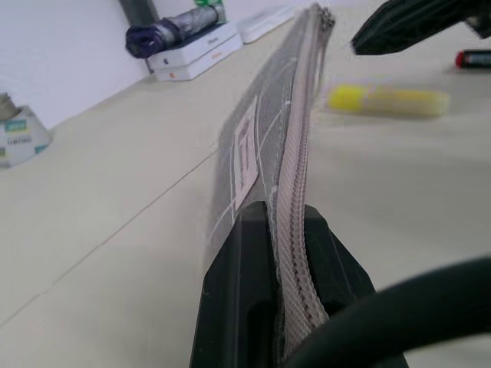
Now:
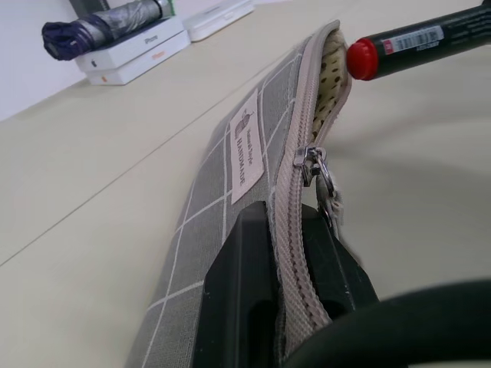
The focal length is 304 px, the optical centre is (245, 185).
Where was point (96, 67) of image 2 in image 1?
[167, 64]
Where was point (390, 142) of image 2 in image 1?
[452, 114]
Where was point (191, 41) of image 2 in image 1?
[243, 43]
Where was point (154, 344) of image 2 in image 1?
hidden
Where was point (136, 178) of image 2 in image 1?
hidden
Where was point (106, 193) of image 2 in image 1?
[214, 159]
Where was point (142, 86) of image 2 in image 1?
[207, 81]
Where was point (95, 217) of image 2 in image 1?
[213, 175]
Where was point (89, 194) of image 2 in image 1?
[199, 160]
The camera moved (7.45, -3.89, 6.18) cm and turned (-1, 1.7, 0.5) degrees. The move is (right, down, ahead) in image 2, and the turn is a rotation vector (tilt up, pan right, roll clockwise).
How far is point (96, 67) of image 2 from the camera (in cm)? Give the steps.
In image 1: (167, 64)
Lens distortion: small
With the camera's turn undone = (167, 64) rotated by (1, -1.7, -0.5) degrees = (156, 58)
Shift in x = 156 − 96 = 60 px
Pixels from centre = 156 − 245 = -89 px
Depth = (focal length × move right − pixels from centre × move ahead) / shift = (304 × 7.45 − (-89) × 6.18) / 60 = (2264.8 − (-550.02)) / 60 = 2814.82 / 60 = 46.9 cm
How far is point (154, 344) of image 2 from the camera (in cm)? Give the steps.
In image 1: hidden, so can't triangulate
Estimated depth ≈ 11.4 cm
